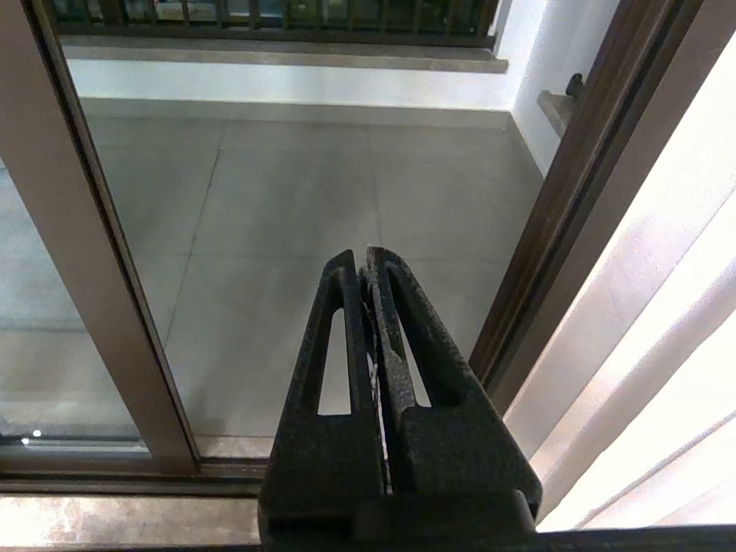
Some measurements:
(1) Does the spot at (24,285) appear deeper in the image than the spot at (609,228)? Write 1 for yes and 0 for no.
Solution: 1
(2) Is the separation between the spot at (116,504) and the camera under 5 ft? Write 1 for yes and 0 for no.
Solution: 1
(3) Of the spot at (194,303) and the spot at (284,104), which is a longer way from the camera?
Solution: the spot at (284,104)
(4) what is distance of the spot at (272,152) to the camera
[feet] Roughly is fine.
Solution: 6 ft
